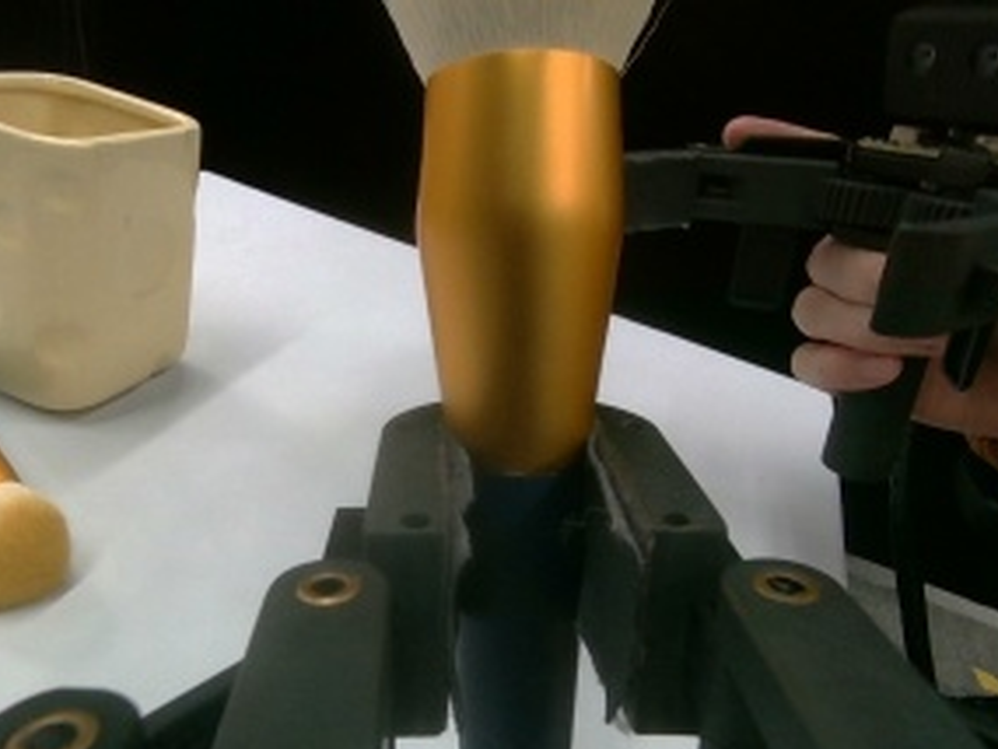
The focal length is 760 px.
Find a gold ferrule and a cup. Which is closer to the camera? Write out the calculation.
Gold ferrule: pixel (520, 152), depth ≈ 7.0 cm
Cup: pixel (47, 162), depth ≈ 24.1 cm
Comparison: 7.0 < 24.1
Closer: gold ferrule
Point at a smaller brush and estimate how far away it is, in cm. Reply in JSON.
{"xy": [15, 537], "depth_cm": 21.3}
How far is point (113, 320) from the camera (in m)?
0.287
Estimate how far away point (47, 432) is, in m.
0.288
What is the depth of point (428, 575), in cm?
7.1
